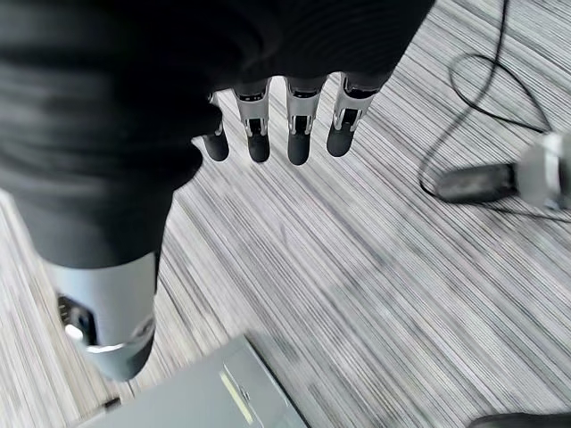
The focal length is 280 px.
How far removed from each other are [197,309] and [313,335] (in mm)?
280

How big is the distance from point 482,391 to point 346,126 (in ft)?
1.667

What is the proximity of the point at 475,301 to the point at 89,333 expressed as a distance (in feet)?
1.772

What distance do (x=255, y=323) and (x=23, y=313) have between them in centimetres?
91.0

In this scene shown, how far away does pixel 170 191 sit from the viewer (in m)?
0.074

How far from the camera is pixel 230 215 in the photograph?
2.135 ft

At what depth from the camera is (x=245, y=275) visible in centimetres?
61.8

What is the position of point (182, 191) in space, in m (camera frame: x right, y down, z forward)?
(-0.227, -0.092, 0.714)

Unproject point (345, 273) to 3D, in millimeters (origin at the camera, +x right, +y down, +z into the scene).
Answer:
(139, 87, 534)

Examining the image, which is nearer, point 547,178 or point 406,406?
point 547,178

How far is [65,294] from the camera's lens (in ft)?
0.235

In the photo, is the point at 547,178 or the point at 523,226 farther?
the point at 523,226

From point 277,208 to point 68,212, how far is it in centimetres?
54.9

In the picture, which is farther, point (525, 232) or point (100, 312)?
point (525, 232)

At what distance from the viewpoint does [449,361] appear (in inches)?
18.06

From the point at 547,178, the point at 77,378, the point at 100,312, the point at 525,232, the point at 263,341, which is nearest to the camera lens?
the point at 100,312

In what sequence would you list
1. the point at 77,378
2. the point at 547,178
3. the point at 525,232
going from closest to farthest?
the point at 547,178 < the point at 525,232 < the point at 77,378

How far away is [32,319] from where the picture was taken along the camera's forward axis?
94.9 centimetres

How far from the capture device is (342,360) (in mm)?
519

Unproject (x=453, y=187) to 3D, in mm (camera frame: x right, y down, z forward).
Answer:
(307, -67, 481)

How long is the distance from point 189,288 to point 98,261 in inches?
25.42

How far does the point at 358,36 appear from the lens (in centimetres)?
7.3

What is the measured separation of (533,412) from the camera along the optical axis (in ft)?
1.339
